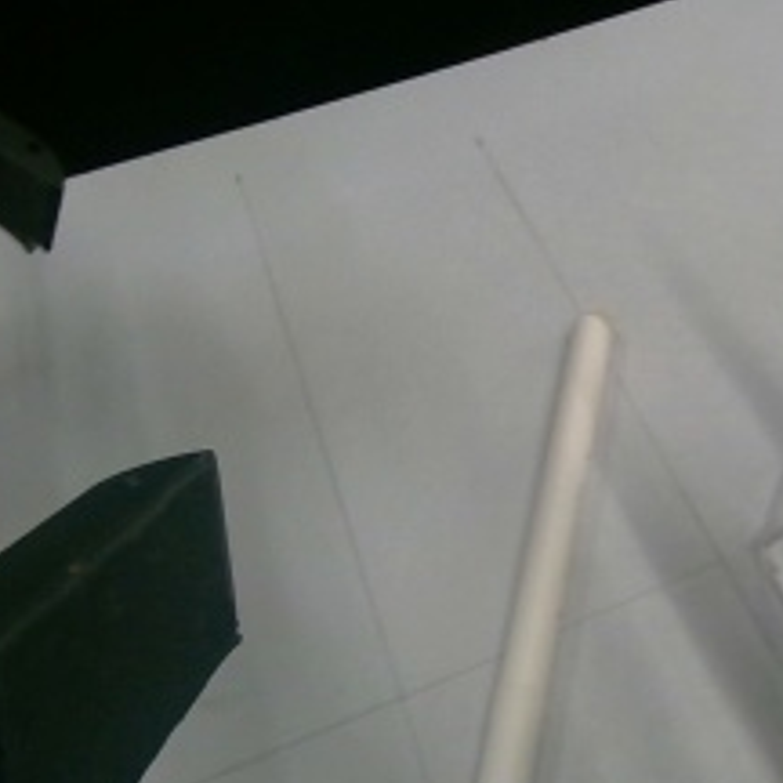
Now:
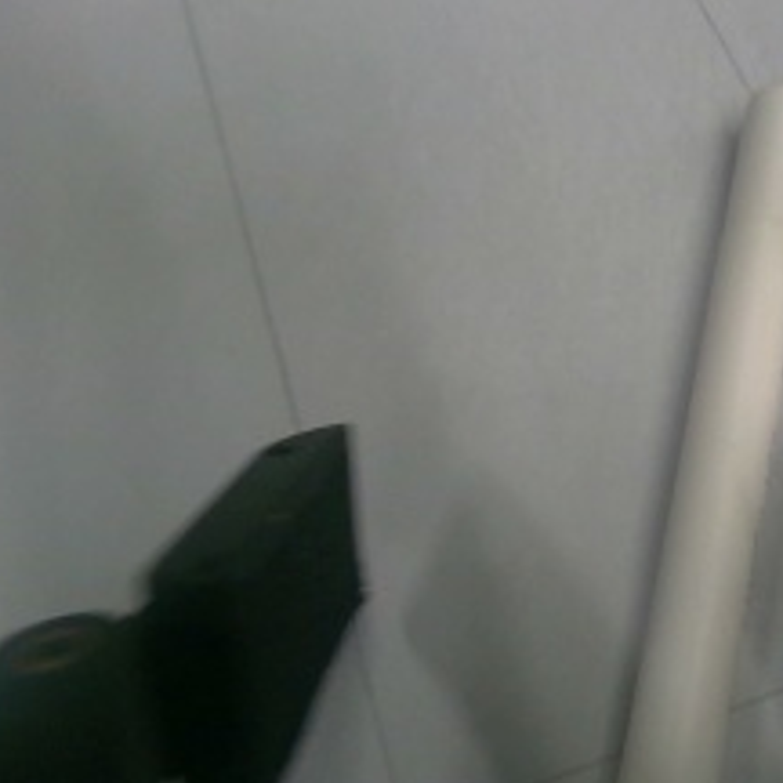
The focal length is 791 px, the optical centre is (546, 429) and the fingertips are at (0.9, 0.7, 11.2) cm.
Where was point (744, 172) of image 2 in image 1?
[570, 359]
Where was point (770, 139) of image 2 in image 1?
[581, 343]
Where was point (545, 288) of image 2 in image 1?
[469, 425]
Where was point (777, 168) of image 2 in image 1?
[584, 356]
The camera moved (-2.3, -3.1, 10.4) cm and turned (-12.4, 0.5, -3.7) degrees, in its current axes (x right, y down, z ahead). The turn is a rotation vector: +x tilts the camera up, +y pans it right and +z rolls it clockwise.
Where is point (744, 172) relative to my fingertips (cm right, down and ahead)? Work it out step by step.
In image 1: (570, 359)
Lens distortion: small
Corrected for the turn = (570, 359) rotated by (12.4, -0.5, 3.7) degrees = (574, 182)
Disparity in x = 574 - 744 = -170 px
Pixels from centre = 574 - 546 = 28 px
Depth = (focal length × move right - pixels from centre × move ahead) / disparity = (791 × (-2.3) - 28 × 10.4) / (-170) = (-1819.3 - 291.2) / (-170) = -2110.5 / (-170) = 12.4 cm
Right of the camera = (x - centre x) × depth / focal length = (744 - 546) × 12.4 / 791 = 3.1 cm
Down from the camera = (y - centre y) × depth / focal length = (172 - 429) × 12.4 / 791 = -4.0 cm
Offset = (right, down, depth) - fingertips = (3.1, -4.0, 12.4) - (0.9, 0.7, 11.2) = (2.2, -4.7, 1.2) cm
Is that point where the fingertips would close? no
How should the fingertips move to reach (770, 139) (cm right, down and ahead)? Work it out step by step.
In image 1: (581, 343)
Lens distortion: small
Corrected for the turn = (581, 343) rotated by (12.4, -0.5, 3.7) degrees = (587, 165)
Disparity in x = 587 - 770 = -183 px
Pixels from centre = 587 - 546 = 41 px
Depth = (focal length × move right - pixels from centre × move ahead) / disparity = (791 × (-2.3) - 41 × 10.4) / (-183) = (-1819.3 - 426.4) / (-183) = -2245.7 / (-183) = 12.3 cm
Right of the camera = (x - centre x) × depth / focal length = (770 - 546) × 12.3 / 791 = 3.5 cm
Down from the camera = (y - centre y) × depth / focal length = (139 - 429) × 12.3 / 791 = -4.5 cm
Offset = (right, down, depth) - fingertips = (3.5, -4.5, 12.3) - (0.9, 0.7, 11.2) = (2.6, -5.2, 1.1) cm
Is that point where the fingertips would close? no
